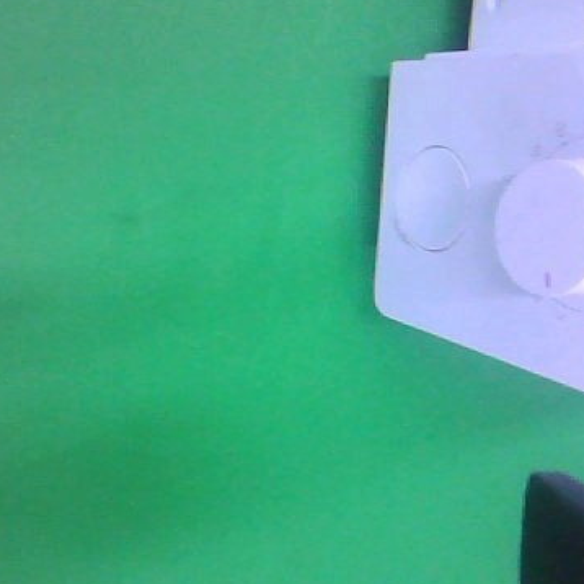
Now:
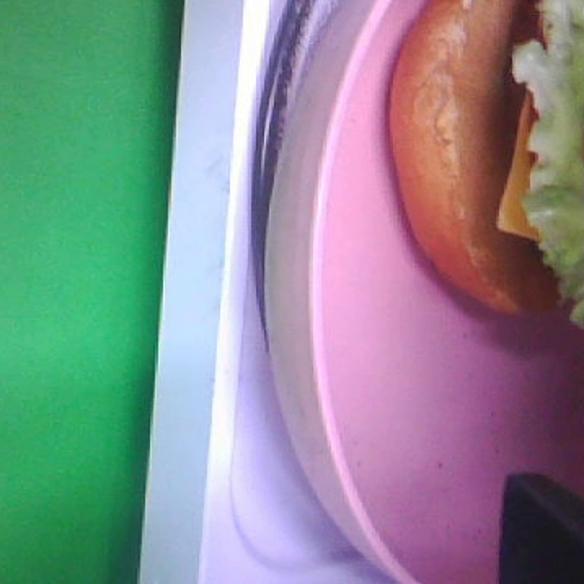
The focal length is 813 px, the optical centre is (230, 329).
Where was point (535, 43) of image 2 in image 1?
out of view
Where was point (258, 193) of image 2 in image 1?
out of view
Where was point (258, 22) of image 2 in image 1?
out of view
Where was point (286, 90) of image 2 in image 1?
out of view
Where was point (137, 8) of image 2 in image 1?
out of view
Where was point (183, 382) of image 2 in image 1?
out of view
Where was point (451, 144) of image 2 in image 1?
out of view
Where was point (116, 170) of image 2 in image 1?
out of view
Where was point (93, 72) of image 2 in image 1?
out of view
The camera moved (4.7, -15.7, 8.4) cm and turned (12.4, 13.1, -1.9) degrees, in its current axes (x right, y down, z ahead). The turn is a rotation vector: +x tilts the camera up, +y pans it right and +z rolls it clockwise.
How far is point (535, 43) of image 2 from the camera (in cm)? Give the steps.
In image 1: out of view, so can't triangulate
Estimated depth ≈ 18.4 cm
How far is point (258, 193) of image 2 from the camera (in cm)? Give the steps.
In image 1: out of view, so can't triangulate
Estimated depth ≈ 20.4 cm
